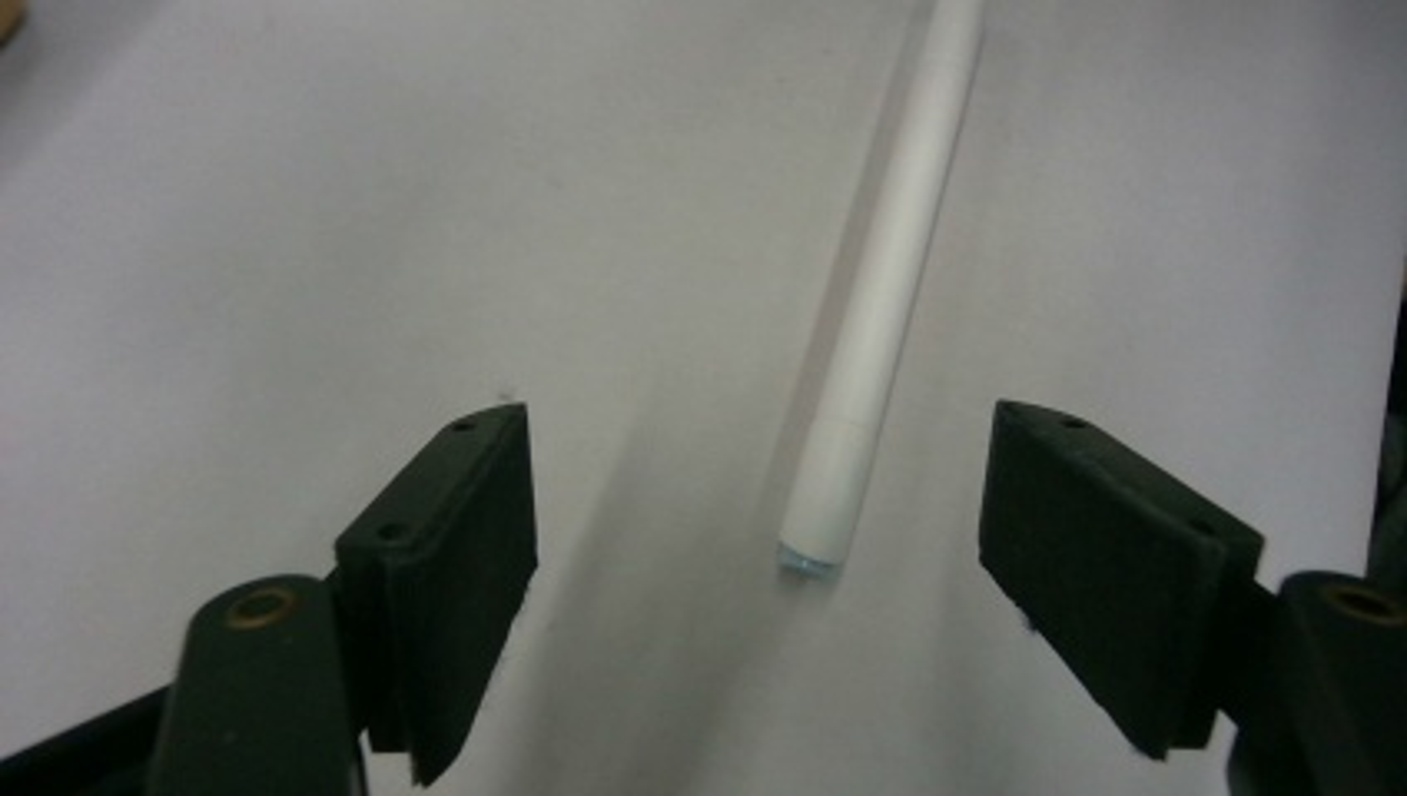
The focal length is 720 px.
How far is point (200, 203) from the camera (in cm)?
15.0
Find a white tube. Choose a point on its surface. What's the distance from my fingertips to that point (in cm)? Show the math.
Where the fingertips would meet: at (764, 446), depth ~ 11.4 cm
White tube: at (841, 439), depth ~ 13.7 cm
Forward = object depth - fingertip depth = 13.7 - 11.4 = 2.3 cm
Right of the fingertips ~ 1.6 cm
Down from the fingertips ~ 0.0 cm
Total distance = sqrt(forward**2 + right**2 + down**2) = sqrt(2.3**2 + 1.6**2 + 0.0**2) = 2.8 cm
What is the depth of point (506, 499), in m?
0.086
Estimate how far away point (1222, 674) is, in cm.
6.9
